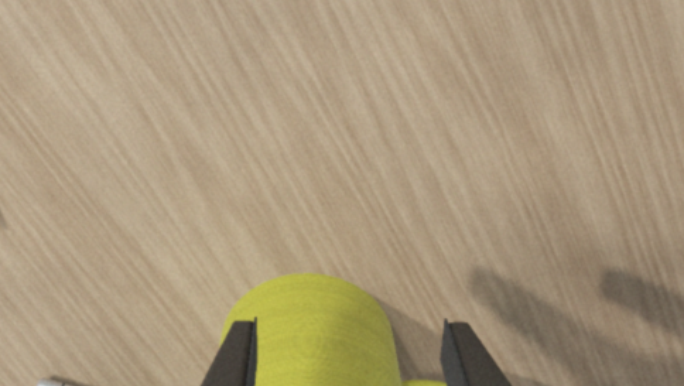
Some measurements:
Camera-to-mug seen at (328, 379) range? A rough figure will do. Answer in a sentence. The mug seen at (328, 379) sits 21 centimetres from the camera.
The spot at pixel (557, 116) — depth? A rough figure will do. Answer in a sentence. The spot at pixel (557, 116) appears at a camera distance of 24 centimetres.
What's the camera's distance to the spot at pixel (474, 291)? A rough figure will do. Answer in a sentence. Seen from the camera, the spot at pixel (474, 291) lies at a depth of 27 centimetres.
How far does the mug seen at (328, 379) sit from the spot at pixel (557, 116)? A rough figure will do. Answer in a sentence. The vector from the spot at pixel (557, 116) to the mug seen at (328, 379) has a length of 11 centimetres.
